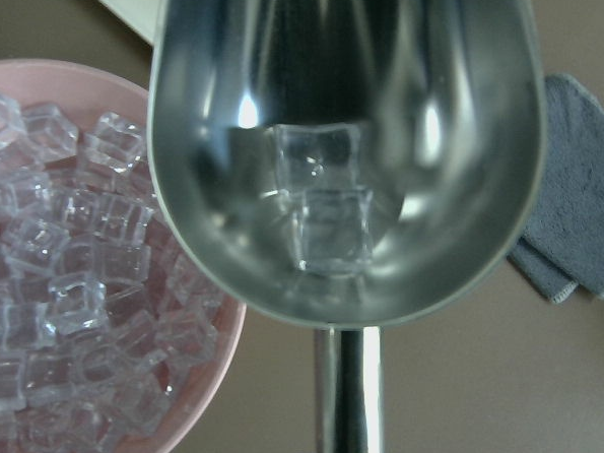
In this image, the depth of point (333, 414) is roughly 102 millimetres.
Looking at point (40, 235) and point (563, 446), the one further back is point (563, 446).
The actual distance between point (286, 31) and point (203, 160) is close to 40 millimetres.
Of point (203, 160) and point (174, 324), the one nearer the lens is point (203, 160).
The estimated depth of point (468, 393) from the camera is 309 millimetres.
